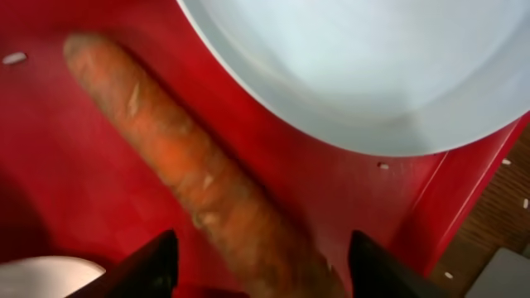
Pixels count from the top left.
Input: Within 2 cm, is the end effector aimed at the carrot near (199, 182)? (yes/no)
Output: No
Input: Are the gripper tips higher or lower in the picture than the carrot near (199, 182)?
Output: In the picture, the gripper tips appear lower than the carrot near (199, 182).
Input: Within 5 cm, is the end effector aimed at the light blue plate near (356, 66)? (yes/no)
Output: No
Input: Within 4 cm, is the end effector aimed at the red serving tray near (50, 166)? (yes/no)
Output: No
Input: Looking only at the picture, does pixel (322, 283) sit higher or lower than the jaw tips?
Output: Pixel (322, 283) is lower in the picture.
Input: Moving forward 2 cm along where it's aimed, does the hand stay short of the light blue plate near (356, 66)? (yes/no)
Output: Yes
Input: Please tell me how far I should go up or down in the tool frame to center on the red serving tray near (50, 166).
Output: You'd move 24 mm up.
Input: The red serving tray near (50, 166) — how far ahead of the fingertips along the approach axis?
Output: Close to 13 mm.
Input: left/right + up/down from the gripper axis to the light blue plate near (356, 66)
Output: The gripper should go 37 mm right and 55 mm up.
